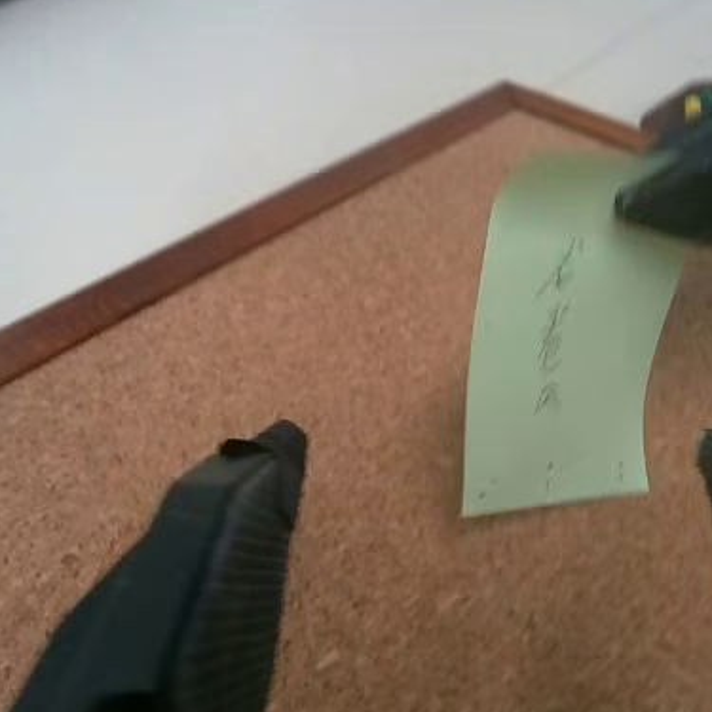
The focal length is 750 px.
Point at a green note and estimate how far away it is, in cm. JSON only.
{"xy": [578, 285], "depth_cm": 14.9}
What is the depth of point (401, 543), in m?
0.155
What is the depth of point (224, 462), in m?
0.092
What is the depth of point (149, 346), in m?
0.194
